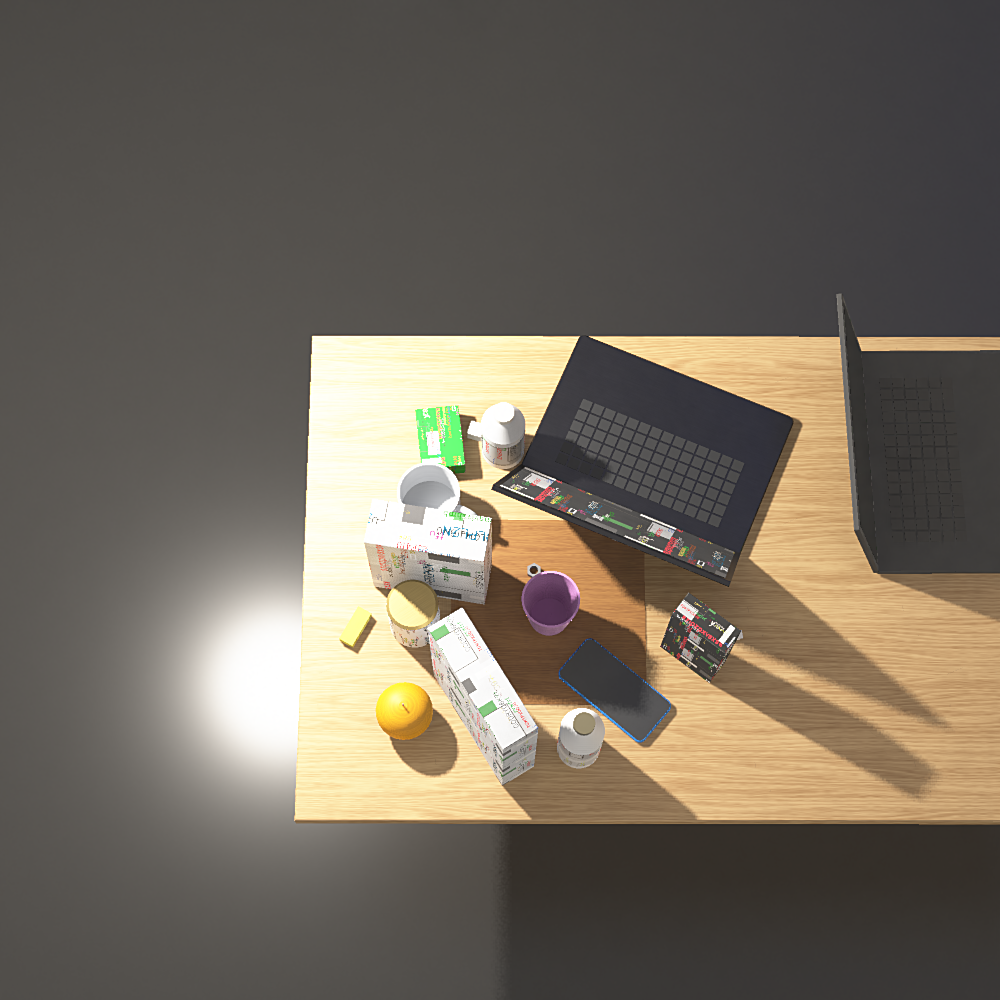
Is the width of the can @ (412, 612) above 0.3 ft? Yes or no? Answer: No
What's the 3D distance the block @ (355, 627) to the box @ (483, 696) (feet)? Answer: Approximately 1.2 ft
